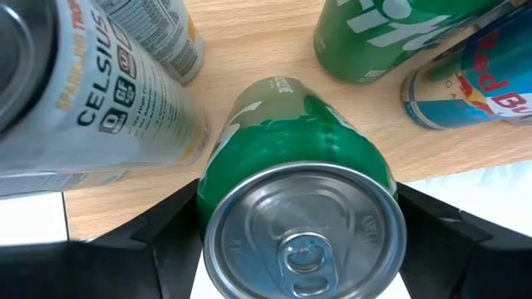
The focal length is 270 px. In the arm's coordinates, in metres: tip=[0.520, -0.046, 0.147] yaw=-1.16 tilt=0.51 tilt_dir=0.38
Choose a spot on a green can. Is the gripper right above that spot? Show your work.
Green can: at (300, 179)
Going straight down, the gripper lands at: (288, 194)
Gap right in the picture ~ -0.001 m
Gap up in the picture ~ 0.005 m
Picture right, in the arm's axes = (cos(yaw), sin(yaw)) = (cos(-1.16), sin(-1.16)) = (0.399, -0.917)
Picture up, in the arm's axes = (-sin(yaw), cos(yaw)) = (0.917, 0.399)
Move = gap right * picture right + gap up * picture up = -0.001 * (0.399, -0.917) + 0.005 * (0.917, 0.399) = (0.004, 0.003) m
New position = tip + move = (0.520, -0.046) + (0.004, 0.003) = (0.524, -0.043) m
Distance to move = sqrt(0.004**2 + 0.003**2) = 0.005 m
Lined up (within 0.02 m)? 0.005 < 0.02, so yes
